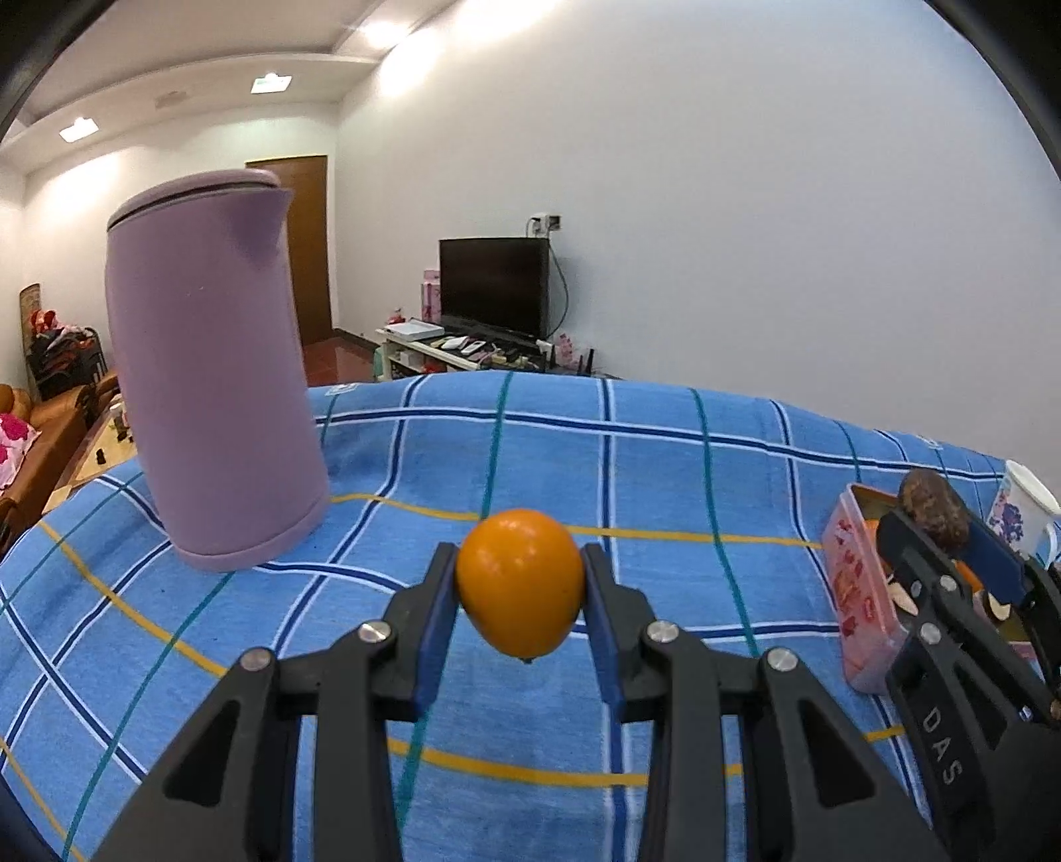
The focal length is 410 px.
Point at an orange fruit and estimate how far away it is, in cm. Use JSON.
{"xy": [521, 581], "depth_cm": 9.6}
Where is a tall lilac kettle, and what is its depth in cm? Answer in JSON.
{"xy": [200, 304], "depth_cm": 14.5}
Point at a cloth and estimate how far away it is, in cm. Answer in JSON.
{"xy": [716, 528], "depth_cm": 25.2}
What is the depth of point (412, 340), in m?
2.016
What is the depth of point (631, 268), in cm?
139.3
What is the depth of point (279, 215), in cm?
16.0
